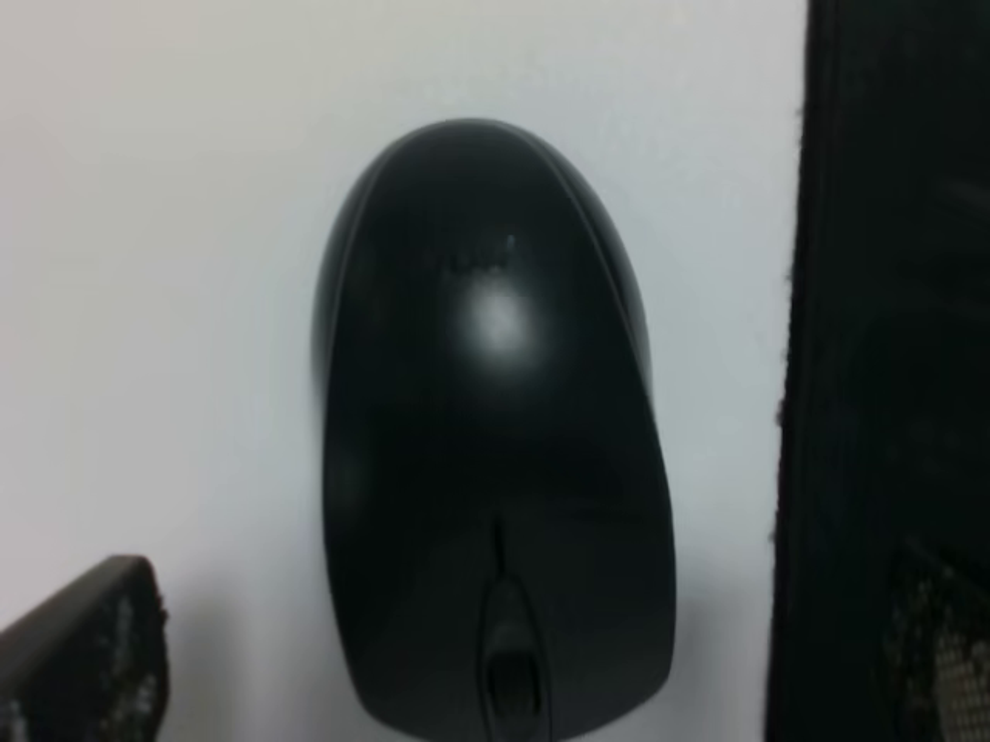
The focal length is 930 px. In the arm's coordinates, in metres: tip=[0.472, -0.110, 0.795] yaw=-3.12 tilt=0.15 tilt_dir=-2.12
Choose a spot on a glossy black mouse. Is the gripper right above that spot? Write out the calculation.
Glossy black mouse: pixel (500, 534)
Going straight down, the gripper lands at: (508, 536)
Error right in the image ≈ -0.001 m
Error up in the image ≈ 0.000 m
Image right, in the arm's axes = (cos(yaw), sin(yaw)) = (cos(-3.12), sin(-3.12)) = (-1.000, -0.022)
Image up, in the arm's axes = (-sin(yaw), cos(yaw)) = (0.022, -1.000)
Move = error right * image right + error up * image up = -0.001 * (-1.000, -0.022) + 0.000 * (0.022, -1.000) = (0.001, 0.000) m
New position = tip + move = (0.472, -0.110) + (0.001, 0.000) = (0.473, -0.110) m
Length of the move = sqrt(0.001^2 + 0.000^2) = 0.001 m
Lined up (within 0.02 m)? 0.001 < 0.02, so yes
